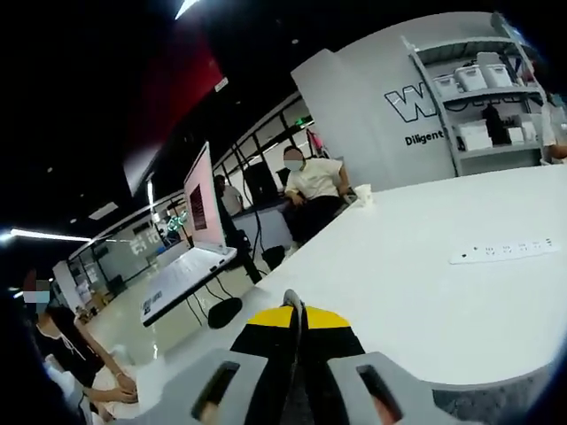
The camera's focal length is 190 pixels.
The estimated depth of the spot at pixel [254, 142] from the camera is 4.14m.
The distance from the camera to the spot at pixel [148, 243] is 3.99m.
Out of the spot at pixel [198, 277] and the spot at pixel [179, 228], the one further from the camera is the spot at pixel [179, 228].
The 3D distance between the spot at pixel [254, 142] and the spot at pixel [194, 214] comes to 4.12m.
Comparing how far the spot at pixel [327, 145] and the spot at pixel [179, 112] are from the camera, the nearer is the spot at pixel [179, 112].
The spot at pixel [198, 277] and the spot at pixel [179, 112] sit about 0.33m from each other.
